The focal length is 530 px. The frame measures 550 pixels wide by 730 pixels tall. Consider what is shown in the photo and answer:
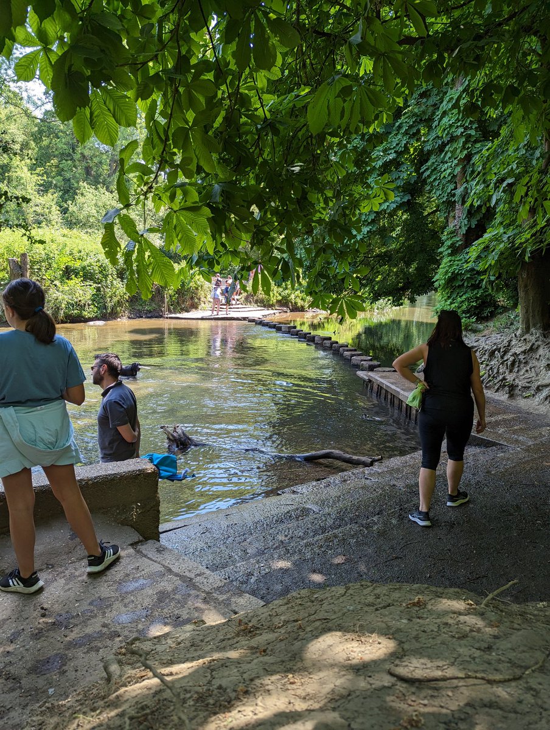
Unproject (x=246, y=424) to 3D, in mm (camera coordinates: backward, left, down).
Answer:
(-11445, 630, 1306)

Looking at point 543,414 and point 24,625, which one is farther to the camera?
point 543,414

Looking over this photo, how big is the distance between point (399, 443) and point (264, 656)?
29.1ft

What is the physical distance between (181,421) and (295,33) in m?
9.98

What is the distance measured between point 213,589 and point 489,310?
44.1 ft

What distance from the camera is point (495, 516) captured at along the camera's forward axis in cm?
509

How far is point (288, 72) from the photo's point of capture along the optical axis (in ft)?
16.0

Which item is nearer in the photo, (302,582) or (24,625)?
(24,625)

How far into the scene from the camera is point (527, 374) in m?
11.4

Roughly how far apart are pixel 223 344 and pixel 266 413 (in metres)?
11.4

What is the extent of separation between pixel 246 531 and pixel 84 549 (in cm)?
166

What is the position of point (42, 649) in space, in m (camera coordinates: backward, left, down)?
(-2.79, 1.24, 1.51)

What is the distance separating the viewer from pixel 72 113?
1.98 metres

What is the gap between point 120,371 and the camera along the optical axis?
17.8 feet

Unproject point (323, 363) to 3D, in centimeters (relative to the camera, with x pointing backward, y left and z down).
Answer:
(-1973, -182, -6)

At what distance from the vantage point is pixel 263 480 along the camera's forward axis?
27.0 feet

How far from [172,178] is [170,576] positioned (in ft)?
8.30

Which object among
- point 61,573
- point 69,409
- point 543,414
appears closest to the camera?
point 61,573

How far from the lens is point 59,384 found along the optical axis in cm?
348

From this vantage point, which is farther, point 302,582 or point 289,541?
point 289,541

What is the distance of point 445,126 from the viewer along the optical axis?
546 inches

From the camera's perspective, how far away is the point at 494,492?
18.7 ft

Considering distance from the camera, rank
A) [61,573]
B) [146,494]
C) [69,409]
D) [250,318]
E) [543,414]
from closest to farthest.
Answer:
[61,573]
[146,494]
[543,414]
[69,409]
[250,318]
